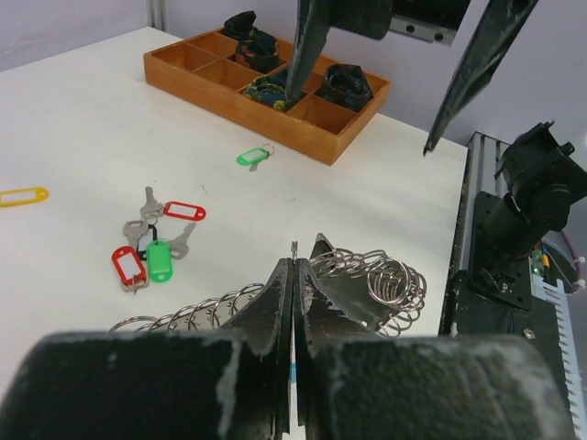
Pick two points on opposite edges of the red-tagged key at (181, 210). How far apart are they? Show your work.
Actual size: about 4.6 cm
Edges: (164, 207), (205, 215)
Size in the image = sqrt((205 - 164)^2 + (215 - 207)^2) = 42 px
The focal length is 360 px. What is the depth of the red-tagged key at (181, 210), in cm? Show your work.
Distance = focal length * actual size / size in the image = 360 * 4.6 / 42 = 39.4 cm
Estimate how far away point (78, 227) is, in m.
0.365
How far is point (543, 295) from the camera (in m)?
0.414
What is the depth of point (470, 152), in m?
0.652
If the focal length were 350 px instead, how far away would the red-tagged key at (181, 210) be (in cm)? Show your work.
Distance = focal length * actual size / size in the image = 350 * 4.6 / 42 = 38.3 cm
